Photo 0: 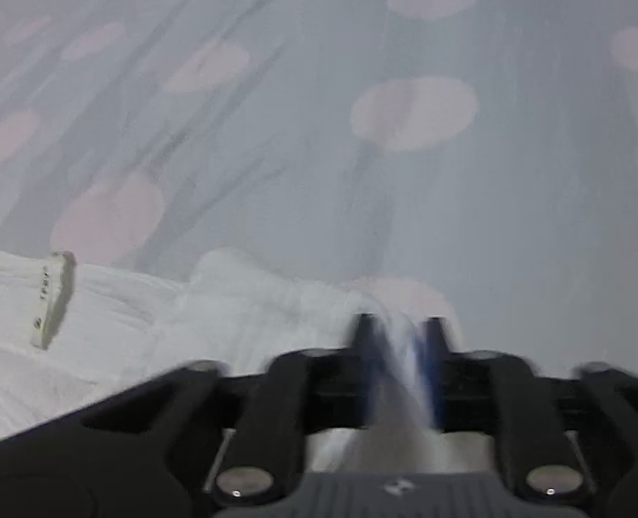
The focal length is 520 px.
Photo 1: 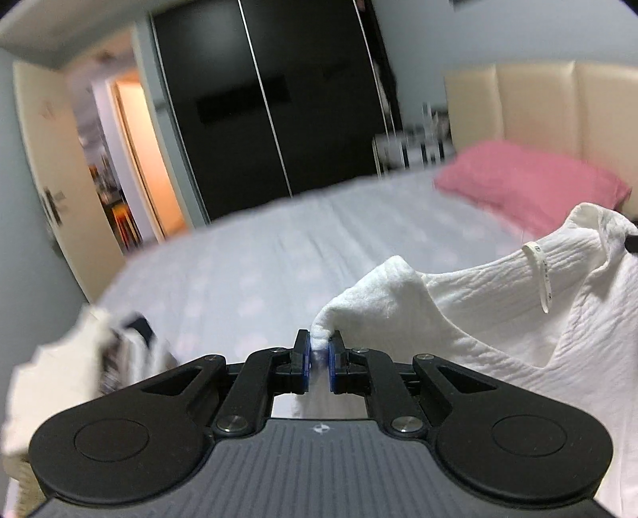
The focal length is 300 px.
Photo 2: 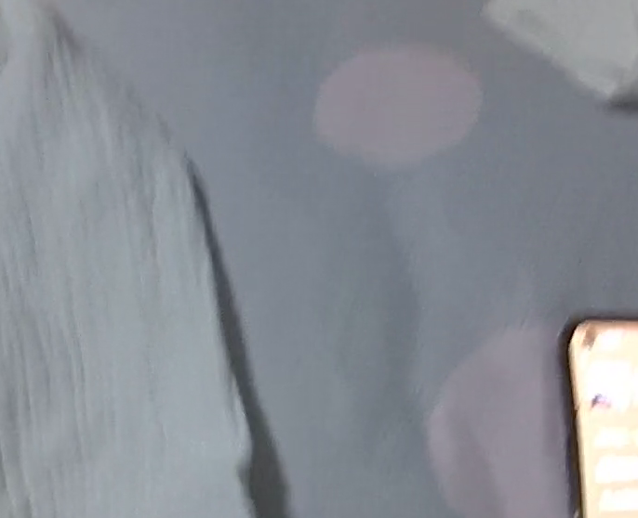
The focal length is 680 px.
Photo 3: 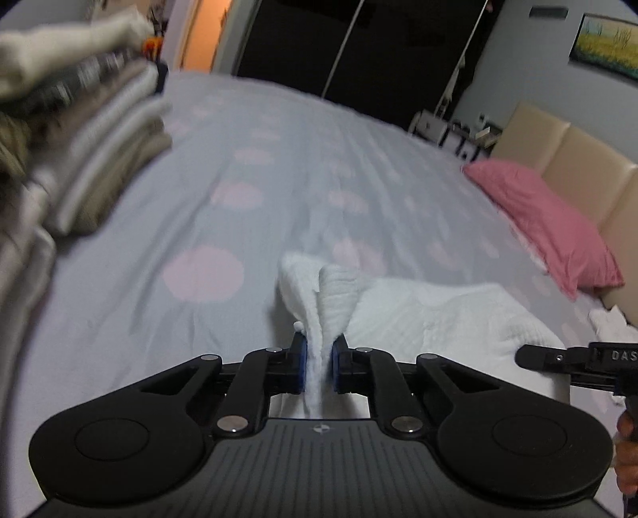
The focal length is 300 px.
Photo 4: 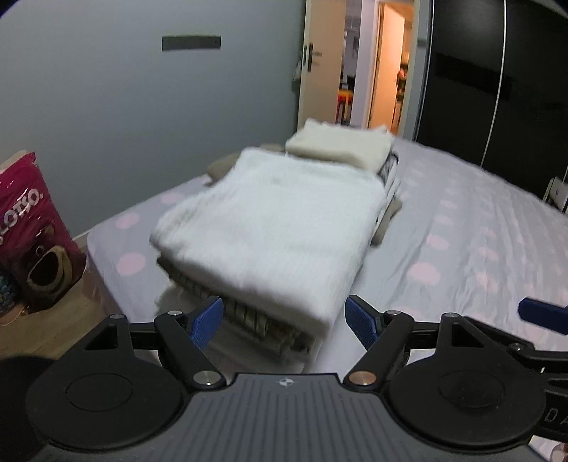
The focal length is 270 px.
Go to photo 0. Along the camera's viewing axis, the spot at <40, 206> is 307 millimeters out.
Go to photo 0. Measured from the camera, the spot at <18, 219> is 305 millimeters away.
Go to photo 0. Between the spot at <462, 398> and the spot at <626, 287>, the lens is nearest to the spot at <462, 398>.
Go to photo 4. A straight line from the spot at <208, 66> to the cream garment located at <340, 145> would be 1325 millimeters long.
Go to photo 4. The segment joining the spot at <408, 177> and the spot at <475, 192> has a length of 368 millimeters.
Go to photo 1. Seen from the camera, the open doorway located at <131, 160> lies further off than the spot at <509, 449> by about 3000 millimeters.
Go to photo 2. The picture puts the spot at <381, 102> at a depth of 306 millimeters.
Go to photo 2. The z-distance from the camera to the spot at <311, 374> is 236 millimeters.
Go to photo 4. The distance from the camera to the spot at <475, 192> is 998 millimeters.
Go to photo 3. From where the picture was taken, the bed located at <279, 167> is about 489 millimeters away.
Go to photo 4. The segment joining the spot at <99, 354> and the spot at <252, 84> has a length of 2032 millimeters.
